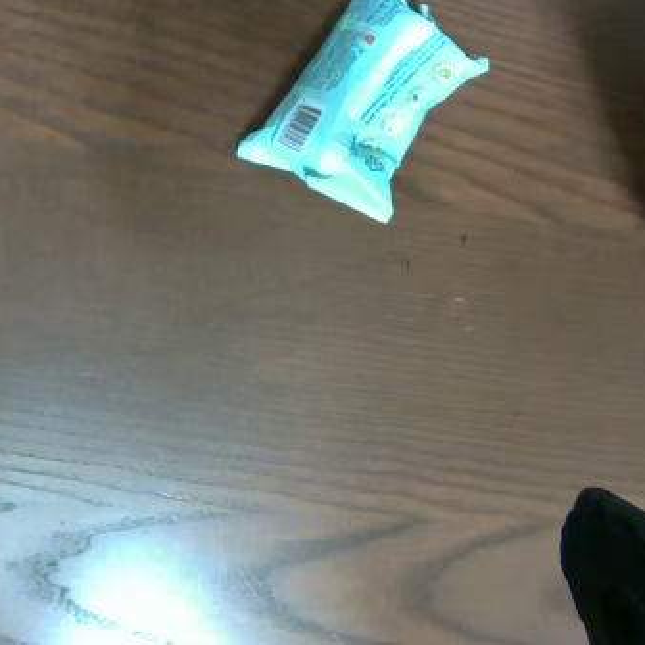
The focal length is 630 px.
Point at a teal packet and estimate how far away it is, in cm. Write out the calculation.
Location: (388, 68)
Edge pixels: (311, 186), (433, 21)
Span in the image = √((433 - 311)² + (186 - 21)²) = 205 px
Actual span ≈ 10.5 cm
Distance = focal length · actual span / span in the image = 630 · 10.5 / 205 = 32.3 cm
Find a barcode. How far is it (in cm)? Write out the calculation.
Location: (300, 125)
Edge pixels: (290, 146), (311, 105)
Span in the image = √((311 - 290)² + (146 - 105)²) = 46 px
Actual span ≈ 2.3 cm
Distance = focal length · actual span / span in the image = 630 · 2.3 / 46 = 31.5 cm
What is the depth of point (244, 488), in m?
0.334
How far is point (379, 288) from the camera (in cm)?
35.0
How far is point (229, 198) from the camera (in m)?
0.333
